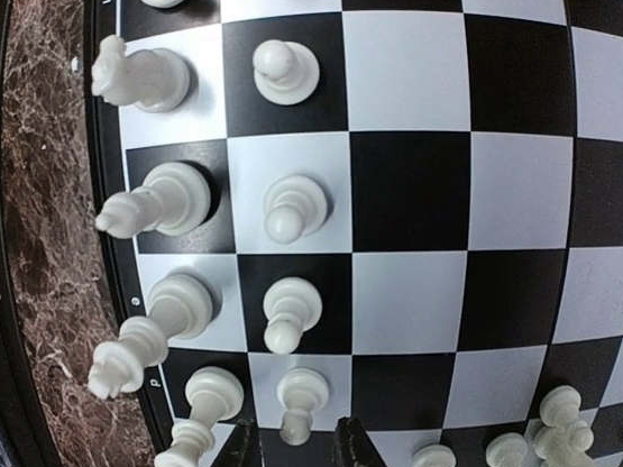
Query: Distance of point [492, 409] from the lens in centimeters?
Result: 11.0 cm.
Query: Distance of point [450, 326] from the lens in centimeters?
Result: 10.4 cm.
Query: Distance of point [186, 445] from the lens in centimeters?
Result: 8.6 cm.
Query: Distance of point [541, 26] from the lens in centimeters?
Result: 8.1 cm.
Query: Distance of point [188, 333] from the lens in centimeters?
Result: 10.3 cm.
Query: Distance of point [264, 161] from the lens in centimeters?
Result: 9.7 cm.
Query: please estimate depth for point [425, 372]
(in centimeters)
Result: 10.8 cm.
